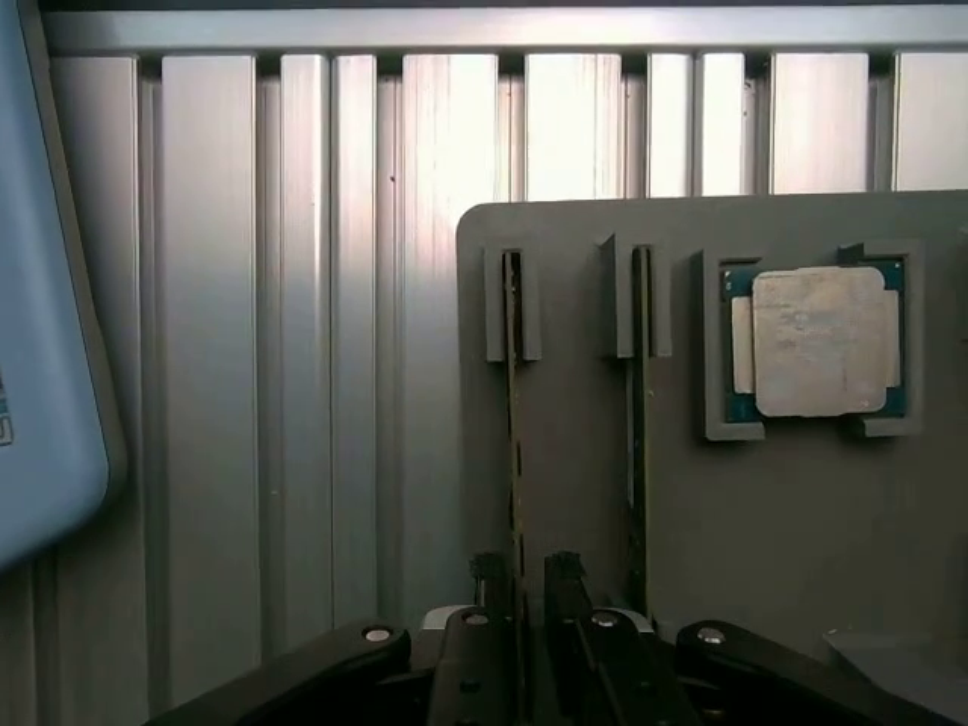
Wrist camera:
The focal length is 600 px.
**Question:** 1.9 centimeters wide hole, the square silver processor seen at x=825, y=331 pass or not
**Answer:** No.

